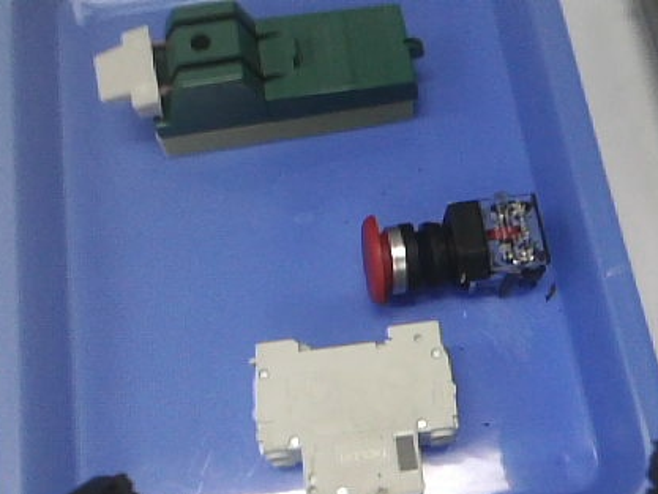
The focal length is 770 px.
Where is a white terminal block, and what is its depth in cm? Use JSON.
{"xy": [354, 417], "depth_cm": 29.6}
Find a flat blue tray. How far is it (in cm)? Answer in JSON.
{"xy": [63, 316], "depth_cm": 33.9}
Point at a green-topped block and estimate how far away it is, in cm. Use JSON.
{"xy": [284, 71], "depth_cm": 34.3}
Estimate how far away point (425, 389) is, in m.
0.30
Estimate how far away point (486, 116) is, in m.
0.37
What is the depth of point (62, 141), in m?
0.37
